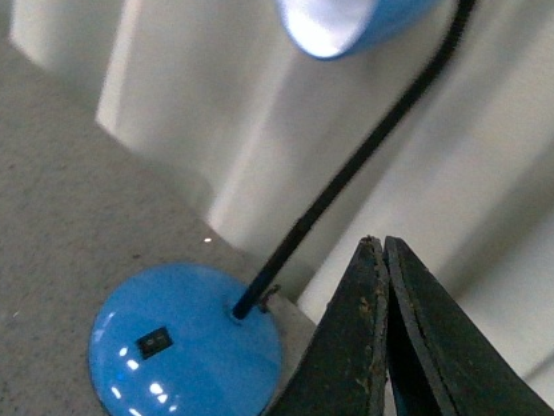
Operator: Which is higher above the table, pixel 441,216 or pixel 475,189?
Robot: pixel 475,189
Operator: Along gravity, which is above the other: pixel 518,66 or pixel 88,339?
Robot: pixel 518,66
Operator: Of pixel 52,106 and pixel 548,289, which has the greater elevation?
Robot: pixel 548,289
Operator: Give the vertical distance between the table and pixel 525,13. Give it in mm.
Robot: 314 mm
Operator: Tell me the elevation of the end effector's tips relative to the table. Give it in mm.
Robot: 301 mm
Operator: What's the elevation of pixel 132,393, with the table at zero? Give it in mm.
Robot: 16 mm
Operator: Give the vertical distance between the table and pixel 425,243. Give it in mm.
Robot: 146 mm
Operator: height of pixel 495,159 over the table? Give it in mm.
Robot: 232 mm
